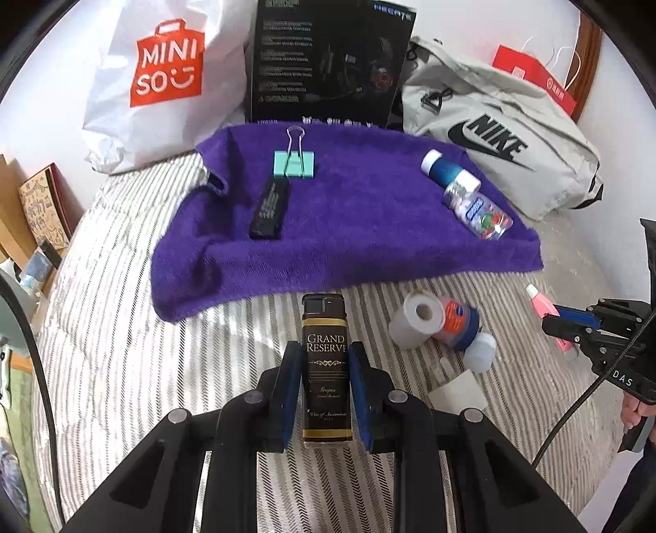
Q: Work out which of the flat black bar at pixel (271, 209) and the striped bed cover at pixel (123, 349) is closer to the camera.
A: the striped bed cover
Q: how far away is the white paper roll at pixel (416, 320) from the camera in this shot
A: 14.1 centimetres
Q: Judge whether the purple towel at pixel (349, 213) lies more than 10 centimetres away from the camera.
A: yes
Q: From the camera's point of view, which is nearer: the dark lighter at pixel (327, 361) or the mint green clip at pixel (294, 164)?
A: the dark lighter
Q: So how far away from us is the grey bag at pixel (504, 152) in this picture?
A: 25.7 centimetres
